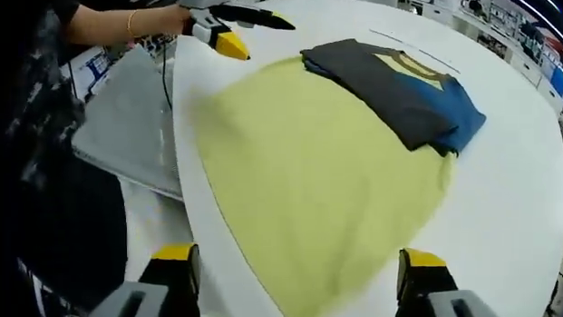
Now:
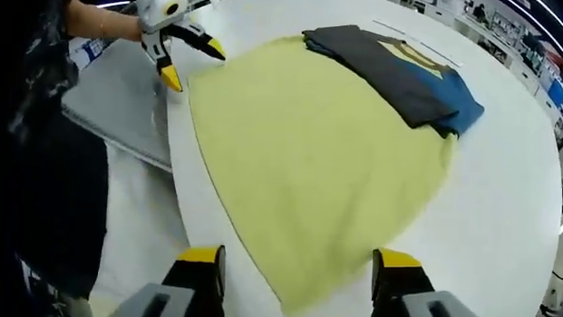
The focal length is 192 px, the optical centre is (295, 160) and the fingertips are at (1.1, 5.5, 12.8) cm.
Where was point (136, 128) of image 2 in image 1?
[146, 160]
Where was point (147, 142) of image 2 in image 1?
[157, 175]
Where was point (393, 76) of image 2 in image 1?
[392, 94]
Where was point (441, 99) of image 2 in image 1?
[440, 114]
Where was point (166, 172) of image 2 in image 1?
[178, 200]
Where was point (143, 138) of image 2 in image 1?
[154, 171]
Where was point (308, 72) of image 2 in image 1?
[307, 94]
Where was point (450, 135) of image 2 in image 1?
[449, 154]
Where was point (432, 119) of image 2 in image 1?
[431, 138]
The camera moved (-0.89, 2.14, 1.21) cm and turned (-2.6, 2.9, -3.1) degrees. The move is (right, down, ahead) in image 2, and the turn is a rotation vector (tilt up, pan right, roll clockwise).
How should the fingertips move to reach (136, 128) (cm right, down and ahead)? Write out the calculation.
In image 1: (146, 160)
Lens distortion: too large to triangulate
Estimated depth ~ 17.4 cm
Right of the camera ~ -19.7 cm
Down from the camera ~ -4.0 cm
From the fingertips = (right, down, depth) - fingertips = (-19.7, -4.0, 17.4) - (1.1, 5.5, 12.8) = (-20.8, -9.5, 4.6) cm
Would closing now pinch that exact spot? no
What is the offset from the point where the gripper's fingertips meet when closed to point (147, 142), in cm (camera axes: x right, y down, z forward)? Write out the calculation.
In image 1: (157, 175)
Lens distortion: too large to triangulate
Estimated depth ~ 18.1 cm
Right of the camera ~ -18.1 cm
Down from the camera ~ -2.2 cm
From the fingertips = (right, down, depth) - fingertips = (-18.1, -2.2, 18.1) - (1.1, 5.5, 12.8) = (-19.2, -7.7, 5.3) cm
Would closing now pinch that exact spot? no
